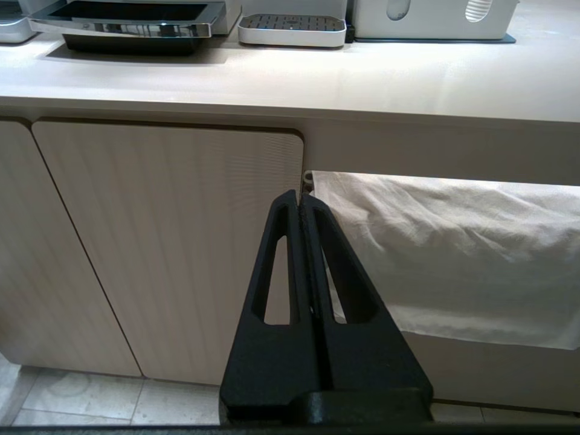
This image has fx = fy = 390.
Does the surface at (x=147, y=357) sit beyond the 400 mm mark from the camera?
Yes.
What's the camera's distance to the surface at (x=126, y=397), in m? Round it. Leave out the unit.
1.12
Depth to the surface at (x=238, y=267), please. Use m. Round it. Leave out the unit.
0.76
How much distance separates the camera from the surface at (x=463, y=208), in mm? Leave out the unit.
882
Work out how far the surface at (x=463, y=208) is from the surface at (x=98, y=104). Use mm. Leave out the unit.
743
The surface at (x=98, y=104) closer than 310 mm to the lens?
No.
